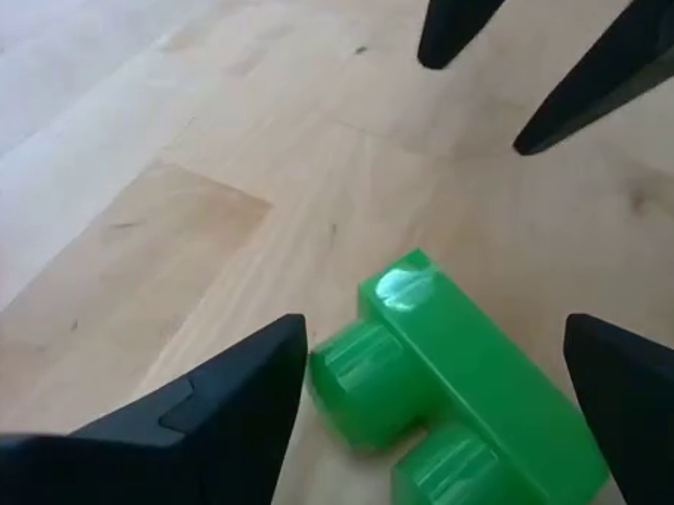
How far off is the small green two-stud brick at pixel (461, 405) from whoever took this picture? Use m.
About 0.091 metres
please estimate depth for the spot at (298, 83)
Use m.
About 0.190 metres
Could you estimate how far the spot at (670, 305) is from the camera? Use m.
About 0.131 metres
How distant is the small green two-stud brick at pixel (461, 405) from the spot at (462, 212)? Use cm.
About 7.7 centimetres
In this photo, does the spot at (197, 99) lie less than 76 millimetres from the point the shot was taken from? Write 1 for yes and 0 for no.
0
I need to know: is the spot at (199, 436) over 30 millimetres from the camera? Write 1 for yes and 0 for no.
1
